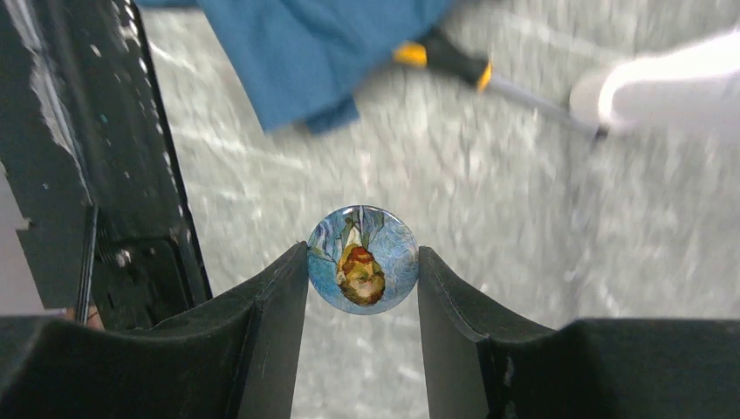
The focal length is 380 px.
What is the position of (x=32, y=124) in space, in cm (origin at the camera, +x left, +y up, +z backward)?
(23.0, 5.6, -25.0)

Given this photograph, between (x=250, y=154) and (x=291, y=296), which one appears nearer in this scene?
(x=291, y=296)

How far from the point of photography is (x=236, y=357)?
0.071 m

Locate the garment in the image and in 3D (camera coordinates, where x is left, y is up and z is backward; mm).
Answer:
(315, 52), at (36, 90, -219)

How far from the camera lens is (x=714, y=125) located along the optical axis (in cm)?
26.4

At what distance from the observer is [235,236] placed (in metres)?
0.281

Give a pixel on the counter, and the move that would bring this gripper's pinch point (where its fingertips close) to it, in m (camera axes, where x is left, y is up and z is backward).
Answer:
(489, 201), offset (-0.088, 0.023, -0.127)

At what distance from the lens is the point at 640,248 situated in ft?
0.951

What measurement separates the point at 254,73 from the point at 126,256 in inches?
6.76

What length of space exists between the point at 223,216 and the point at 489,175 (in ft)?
0.638

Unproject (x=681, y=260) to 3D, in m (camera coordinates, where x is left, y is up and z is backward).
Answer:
(-0.239, -0.041, -0.293)

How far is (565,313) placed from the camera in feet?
1.001

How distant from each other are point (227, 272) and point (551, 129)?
10.20 inches

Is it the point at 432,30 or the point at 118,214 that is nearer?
the point at 432,30

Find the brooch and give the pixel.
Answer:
(362,258)

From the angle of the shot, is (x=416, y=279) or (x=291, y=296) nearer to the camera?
(x=291, y=296)

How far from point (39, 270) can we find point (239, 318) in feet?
1.003

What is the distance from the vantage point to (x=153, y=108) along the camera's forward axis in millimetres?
253

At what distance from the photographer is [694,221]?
28.4 cm

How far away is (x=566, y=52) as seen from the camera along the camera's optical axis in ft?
0.814
